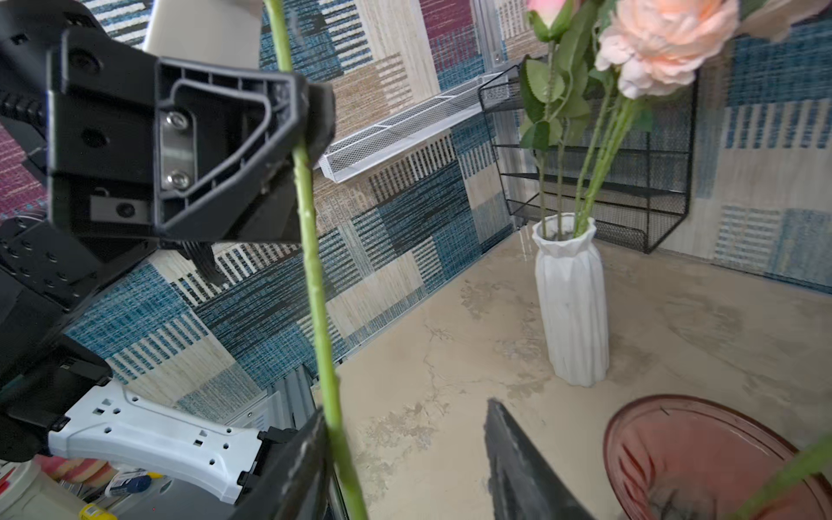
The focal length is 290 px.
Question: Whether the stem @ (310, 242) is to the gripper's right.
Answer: no

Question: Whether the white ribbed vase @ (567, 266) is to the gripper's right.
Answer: yes

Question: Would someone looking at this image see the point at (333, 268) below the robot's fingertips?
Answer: no

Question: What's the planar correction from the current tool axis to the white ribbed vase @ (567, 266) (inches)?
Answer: right 7 in; down 3 in

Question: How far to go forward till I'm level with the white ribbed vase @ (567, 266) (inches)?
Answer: 10 in

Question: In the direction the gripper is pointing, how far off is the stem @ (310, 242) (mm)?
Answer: 22 mm

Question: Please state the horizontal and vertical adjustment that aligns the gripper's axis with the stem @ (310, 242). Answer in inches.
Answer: left 1 in; up 2 in

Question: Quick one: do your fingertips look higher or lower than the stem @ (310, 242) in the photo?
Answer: lower

